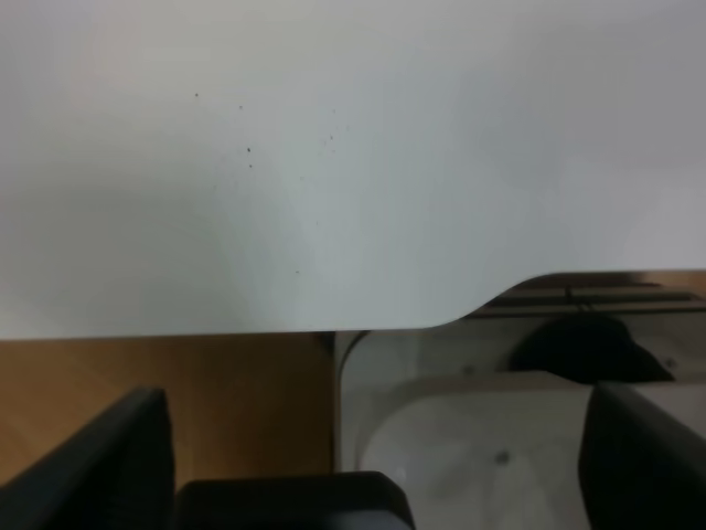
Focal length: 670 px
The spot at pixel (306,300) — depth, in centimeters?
28.3 centimeters
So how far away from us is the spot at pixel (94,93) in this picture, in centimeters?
26.0 centimeters
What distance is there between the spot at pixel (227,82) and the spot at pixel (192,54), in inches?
0.6 inches
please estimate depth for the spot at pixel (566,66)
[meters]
0.263 meters
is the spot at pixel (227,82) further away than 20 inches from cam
no
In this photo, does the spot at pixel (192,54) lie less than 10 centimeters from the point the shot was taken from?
no
